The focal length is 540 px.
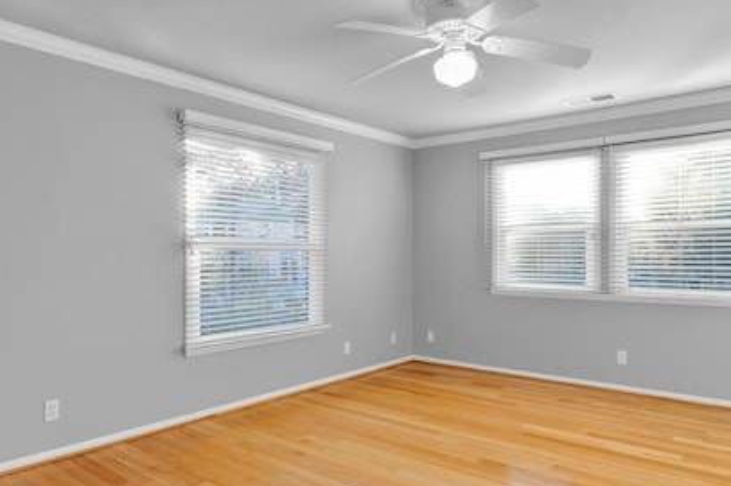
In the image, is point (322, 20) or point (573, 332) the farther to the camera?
point (573, 332)

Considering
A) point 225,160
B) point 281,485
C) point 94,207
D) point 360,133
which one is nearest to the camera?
point 281,485

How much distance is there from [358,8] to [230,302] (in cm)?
242

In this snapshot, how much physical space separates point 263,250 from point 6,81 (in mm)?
2037

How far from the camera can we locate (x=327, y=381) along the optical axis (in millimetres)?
5085

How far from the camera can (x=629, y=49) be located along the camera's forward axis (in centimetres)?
338

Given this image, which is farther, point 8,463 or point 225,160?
point 225,160

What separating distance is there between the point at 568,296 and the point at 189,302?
3335mm

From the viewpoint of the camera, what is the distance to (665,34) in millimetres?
3152

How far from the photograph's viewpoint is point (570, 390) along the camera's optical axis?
15.6 ft

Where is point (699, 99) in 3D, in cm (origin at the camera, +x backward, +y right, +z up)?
(-429, 270, 115)

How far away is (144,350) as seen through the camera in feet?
12.2

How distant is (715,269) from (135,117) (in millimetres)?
4498

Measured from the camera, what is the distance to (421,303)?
20.0 ft

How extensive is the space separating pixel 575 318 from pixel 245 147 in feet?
10.9

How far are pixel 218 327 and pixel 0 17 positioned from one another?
91.9 inches

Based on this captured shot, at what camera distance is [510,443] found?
341 centimetres

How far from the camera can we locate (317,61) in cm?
368

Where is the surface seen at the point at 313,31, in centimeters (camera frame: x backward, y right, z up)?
(-317, -29, 122)

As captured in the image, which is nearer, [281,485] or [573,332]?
[281,485]

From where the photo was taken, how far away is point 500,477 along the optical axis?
2.88m

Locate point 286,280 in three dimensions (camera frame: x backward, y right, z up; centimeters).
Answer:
(-471, -68, -33)

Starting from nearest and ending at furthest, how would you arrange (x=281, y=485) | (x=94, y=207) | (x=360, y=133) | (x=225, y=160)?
(x=281, y=485), (x=94, y=207), (x=225, y=160), (x=360, y=133)
